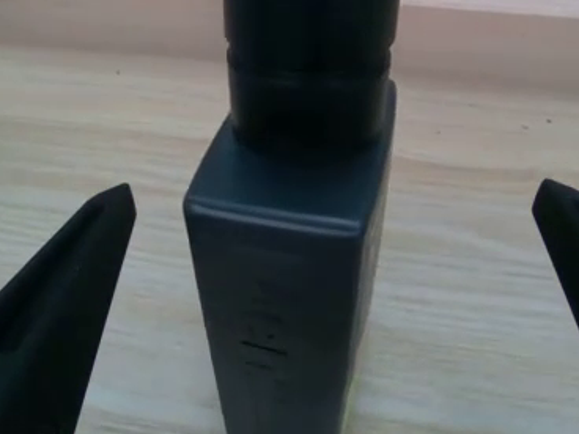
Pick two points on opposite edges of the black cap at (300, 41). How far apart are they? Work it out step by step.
Real size ≈ 2.9 cm
Opposite edges: (228, 41), (392, 41)
Size in the image = 392 - 228 = 164 px
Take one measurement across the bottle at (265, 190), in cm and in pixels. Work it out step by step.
Real size ≈ 3.6 cm
Opposite edges: (192, 180), (383, 207)
Size in the image = sqrt((383 - 192)^2 + (207 - 180)^2) = 193 px
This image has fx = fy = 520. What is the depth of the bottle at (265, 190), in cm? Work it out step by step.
Distance from the camera = focal length * real size / size in the image = 520 * 3.6 / 193 = 9.7 cm
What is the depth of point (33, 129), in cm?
29.0
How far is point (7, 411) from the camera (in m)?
0.067
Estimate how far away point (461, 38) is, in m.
0.364
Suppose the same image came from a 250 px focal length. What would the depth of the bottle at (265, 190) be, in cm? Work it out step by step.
Distance from the camera = focal length * real size / size in the image = 250 * 3.6 / 193 = 4.7 cm
